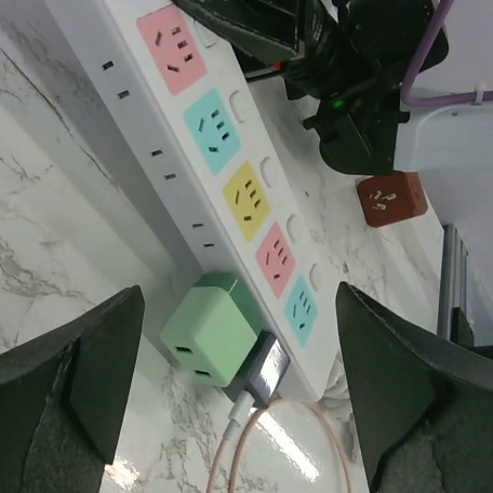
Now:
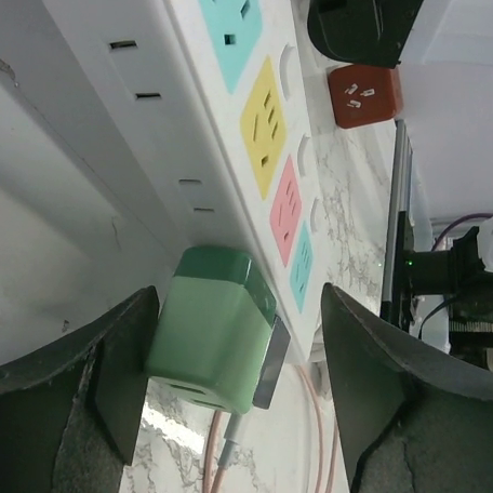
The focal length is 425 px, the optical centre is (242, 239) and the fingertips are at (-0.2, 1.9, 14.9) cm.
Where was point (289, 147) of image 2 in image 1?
[274, 217]
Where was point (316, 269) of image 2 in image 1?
[322, 321]
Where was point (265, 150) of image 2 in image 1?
[248, 212]
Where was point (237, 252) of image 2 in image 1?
[231, 274]
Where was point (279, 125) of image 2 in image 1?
[262, 201]
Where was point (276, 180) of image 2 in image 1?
[261, 233]
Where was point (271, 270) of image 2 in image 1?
[261, 294]
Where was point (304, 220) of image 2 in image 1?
[300, 274]
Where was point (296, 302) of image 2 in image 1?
[296, 334]
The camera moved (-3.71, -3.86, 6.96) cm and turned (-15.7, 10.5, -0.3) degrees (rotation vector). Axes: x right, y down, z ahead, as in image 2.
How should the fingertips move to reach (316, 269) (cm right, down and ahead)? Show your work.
In image 1: (322, 321)
Lens distortion: small
With the camera's turn undone = (322, 321) rotated by (15.7, -10.5, 0.3) degrees = (242, 203)
Shift in x = 242 − 316 = -74 px
Pixels from centre = 242 − 242 = 0 px
Depth = (focal length × move right − pixels from centre × move ahead) ÷ shift = (425 × (-3.71) − 0 × 6.96) ÷ (-74) = (-1576.75 − 0) ÷ (-74) = -1576.75 ÷ (-74) = 21.3 cm
Right of the camera = (x − centre x) × depth ÷ focal length = (316 − 242) × 21.3 ÷ 425 = 3.7 cm
Down from the camera = (y − centre y) × depth ÷ focal length = (269 − 239) × 21.3 ÷ 425 = 1.5 cm
Offset = (right, down, depth) − fingertips = (3.7, 1.5, 21.3) − (-0.2, 1.9, 14.9) = (3.9, -0.4, 6.4) cm
Is that point where the fingertips would close? no
